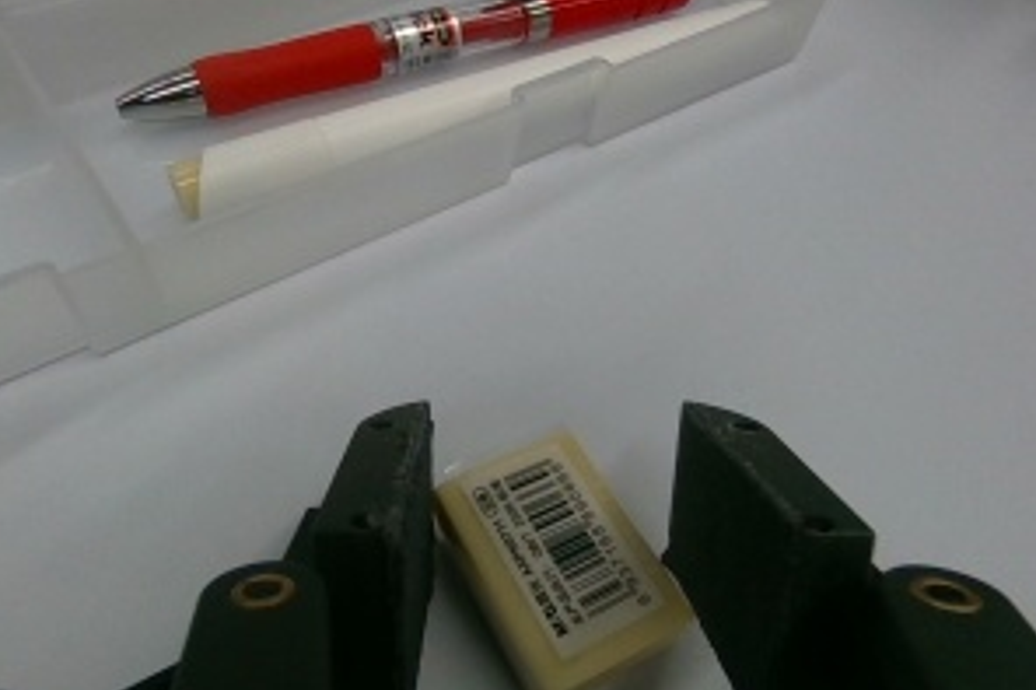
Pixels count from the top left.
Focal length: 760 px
When the small cream eraser @ (575, 590) and the red pen @ (236, 82) are slid together sideways, which edge of the red pen @ (236, 82) makes contact, right or left? Answer: Right
With fake shallow focus locked on the nearest part of the scene, which of the small cream eraser @ (575, 590) or the red pen @ (236, 82) would look crisper? Answer: The small cream eraser
Packing a shelf left to right in the order shown in the photo, does the red pen @ (236, 82) go in before or after the small cream eraser @ (575, 590)? Answer: Before
If the small cream eraser @ (575, 590) were moved to exactly where the red pen @ (236, 82) is, would it look bigger in the photo? Answer: No
